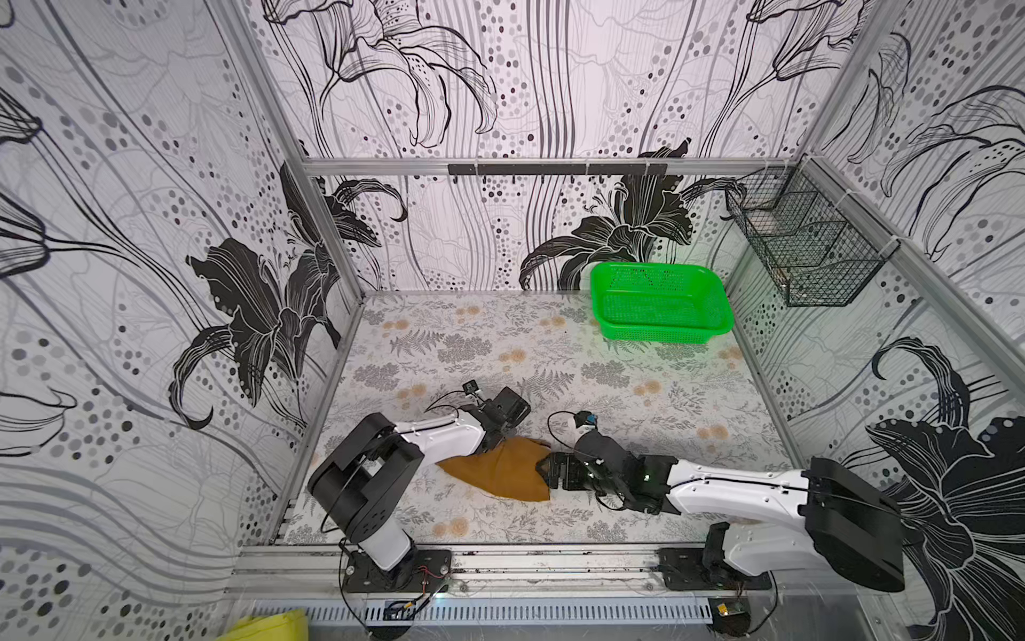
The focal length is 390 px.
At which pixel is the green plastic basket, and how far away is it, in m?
(651, 302), 1.214 m
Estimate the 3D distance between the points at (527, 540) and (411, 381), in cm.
48.5
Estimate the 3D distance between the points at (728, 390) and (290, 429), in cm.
109.6
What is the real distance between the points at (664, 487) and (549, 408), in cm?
42.9
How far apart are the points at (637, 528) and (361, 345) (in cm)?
84.6
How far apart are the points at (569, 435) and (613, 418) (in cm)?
12.0
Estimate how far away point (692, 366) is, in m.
1.062
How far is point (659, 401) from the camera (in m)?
0.991
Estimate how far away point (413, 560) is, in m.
0.667
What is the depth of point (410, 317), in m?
1.178
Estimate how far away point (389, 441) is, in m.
0.508
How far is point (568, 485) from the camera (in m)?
0.716
